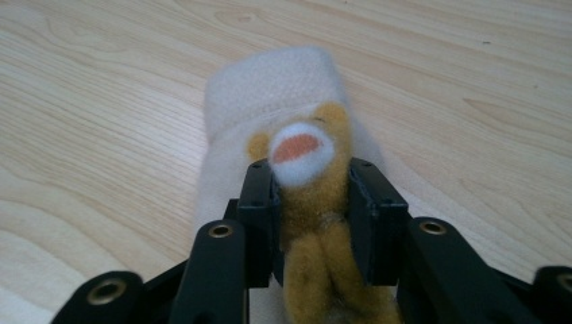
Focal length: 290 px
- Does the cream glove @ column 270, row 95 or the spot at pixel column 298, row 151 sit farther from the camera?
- the cream glove @ column 270, row 95
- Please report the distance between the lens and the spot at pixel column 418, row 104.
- roughly 17.5 cm
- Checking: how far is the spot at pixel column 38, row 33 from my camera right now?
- roughly 20.9 cm
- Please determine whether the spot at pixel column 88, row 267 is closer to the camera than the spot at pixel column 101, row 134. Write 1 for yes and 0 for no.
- 1
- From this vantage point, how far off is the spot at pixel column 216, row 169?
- roughly 12.9 cm
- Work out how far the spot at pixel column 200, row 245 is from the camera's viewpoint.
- roughly 6.3 cm
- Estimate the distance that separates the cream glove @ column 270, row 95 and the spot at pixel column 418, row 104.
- roughly 9.8 cm
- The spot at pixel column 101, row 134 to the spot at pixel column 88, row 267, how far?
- roughly 7.4 cm
